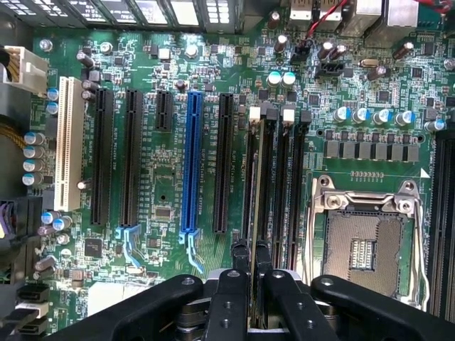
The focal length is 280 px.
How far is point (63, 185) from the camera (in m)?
0.177
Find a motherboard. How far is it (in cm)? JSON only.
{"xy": [164, 206], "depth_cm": 19.0}
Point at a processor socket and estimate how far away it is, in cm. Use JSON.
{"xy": [363, 249], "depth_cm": 18.5}
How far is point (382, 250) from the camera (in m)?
0.184
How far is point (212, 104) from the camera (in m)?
0.188
